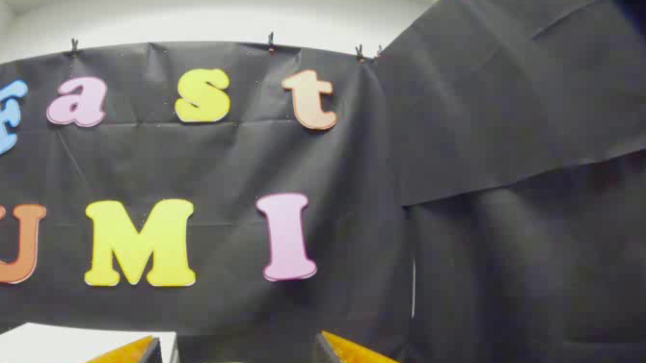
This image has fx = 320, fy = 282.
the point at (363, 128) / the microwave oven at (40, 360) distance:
47.7 inches
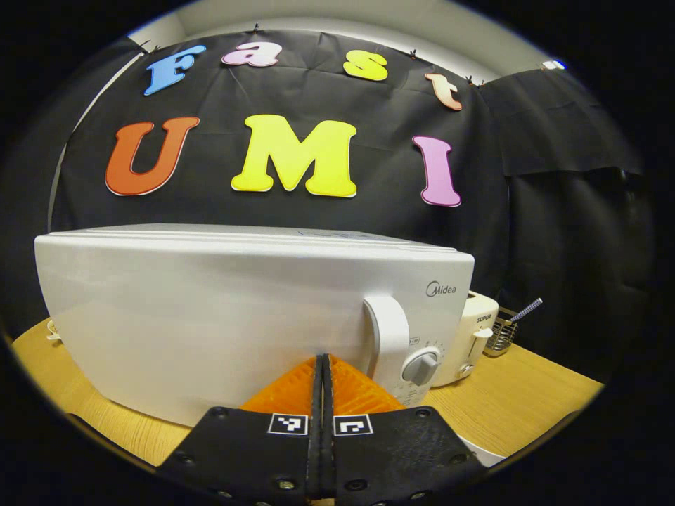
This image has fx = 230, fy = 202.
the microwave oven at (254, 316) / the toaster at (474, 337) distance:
11.0 inches
